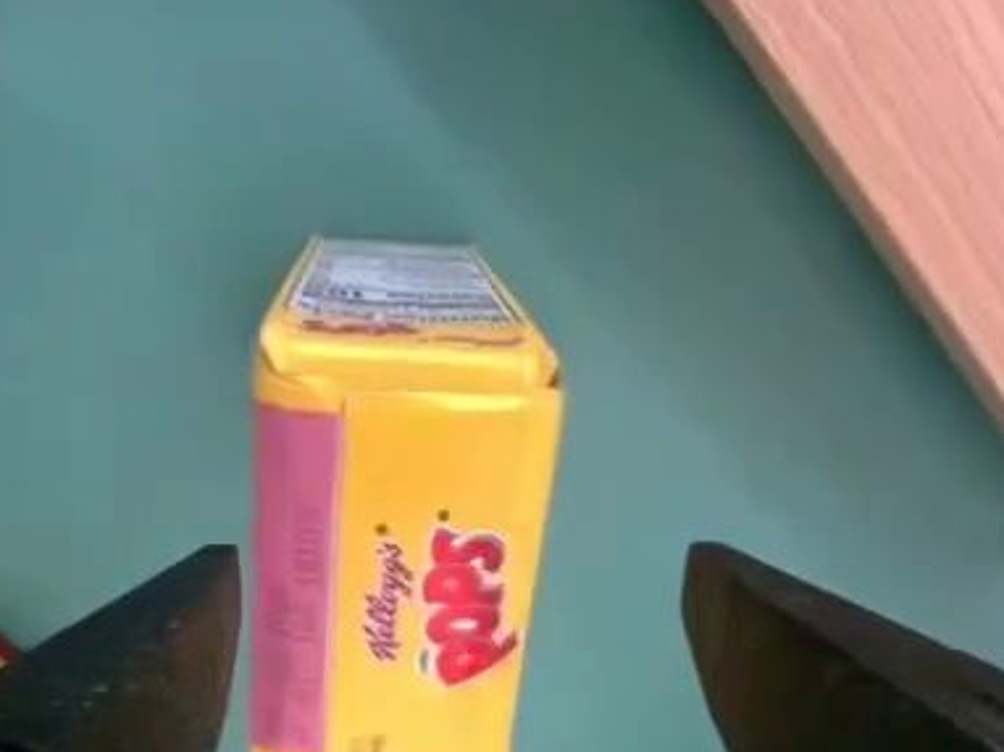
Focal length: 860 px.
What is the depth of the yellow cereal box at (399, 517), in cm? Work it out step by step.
Real span ≈ 3.9 cm
Edges: (256, 510), (542, 525)
Apparent span = √((542 − 256)² + (525 − 510)²) = 286 px
Distance = focal length × real span ÷ apparent span = 860 × 3.9 ÷ 286 = 11.7 cm
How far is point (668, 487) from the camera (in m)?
0.246
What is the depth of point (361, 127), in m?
0.216
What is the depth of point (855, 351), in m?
0.231
